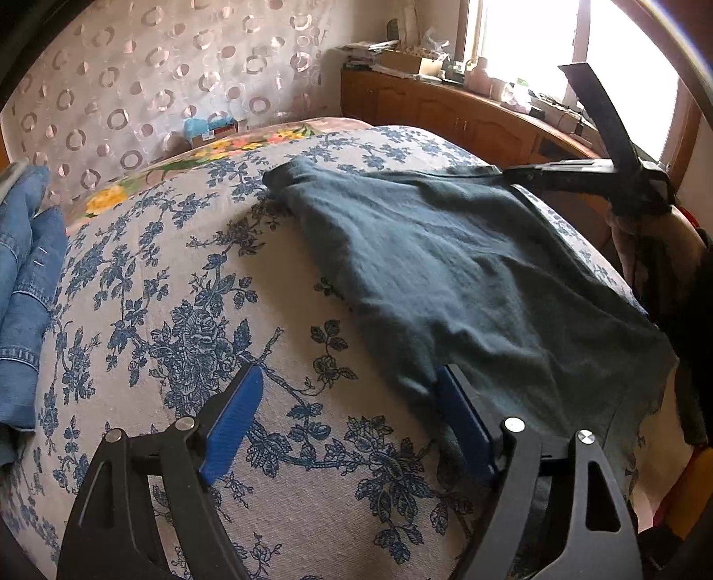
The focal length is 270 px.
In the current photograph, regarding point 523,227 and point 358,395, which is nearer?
point 358,395

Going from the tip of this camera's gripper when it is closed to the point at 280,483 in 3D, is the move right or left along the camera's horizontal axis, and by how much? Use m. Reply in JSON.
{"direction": "left", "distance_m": 0.028}

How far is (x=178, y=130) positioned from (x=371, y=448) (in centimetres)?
200.9

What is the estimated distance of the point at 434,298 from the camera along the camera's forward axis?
136mm

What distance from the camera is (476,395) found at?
3.38 inches

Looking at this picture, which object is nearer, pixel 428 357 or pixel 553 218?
pixel 428 357

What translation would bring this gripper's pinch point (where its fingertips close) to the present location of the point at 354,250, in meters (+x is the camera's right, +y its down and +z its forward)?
(0.003, -0.061, 0.011)

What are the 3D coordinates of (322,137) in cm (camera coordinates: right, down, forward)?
(-3.3, -20.9, 30.7)

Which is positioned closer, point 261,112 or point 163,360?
point 163,360

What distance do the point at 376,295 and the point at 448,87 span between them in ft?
5.178

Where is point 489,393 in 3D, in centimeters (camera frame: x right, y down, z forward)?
(6.6, 4.3, 11.3)

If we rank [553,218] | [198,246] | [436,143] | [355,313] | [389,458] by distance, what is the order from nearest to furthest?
[389,458], [355,313], [198,246], [553,218], [436,143]

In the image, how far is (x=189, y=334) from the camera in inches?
5.25

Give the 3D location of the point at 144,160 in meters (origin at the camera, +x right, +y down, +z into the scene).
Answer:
(-1.341, -0.927, 1.265)

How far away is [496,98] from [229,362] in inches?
66.19

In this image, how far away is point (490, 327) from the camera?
0.434 ft

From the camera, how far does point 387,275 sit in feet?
0.453

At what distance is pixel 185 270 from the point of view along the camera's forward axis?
162 millimetres

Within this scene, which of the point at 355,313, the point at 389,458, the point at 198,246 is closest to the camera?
the point at 389,458

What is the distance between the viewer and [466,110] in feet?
3.398

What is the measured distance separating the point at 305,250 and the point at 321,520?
0.152 metres

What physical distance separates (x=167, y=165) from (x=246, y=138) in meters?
0.365

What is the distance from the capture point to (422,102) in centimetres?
122.2

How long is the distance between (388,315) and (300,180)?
118 mm

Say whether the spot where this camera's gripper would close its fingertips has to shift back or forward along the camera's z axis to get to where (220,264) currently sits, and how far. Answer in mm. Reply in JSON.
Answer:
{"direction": "forward", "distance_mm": 35}

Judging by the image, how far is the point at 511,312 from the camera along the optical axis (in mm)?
139

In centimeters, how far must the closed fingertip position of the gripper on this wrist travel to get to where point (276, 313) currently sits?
5.0
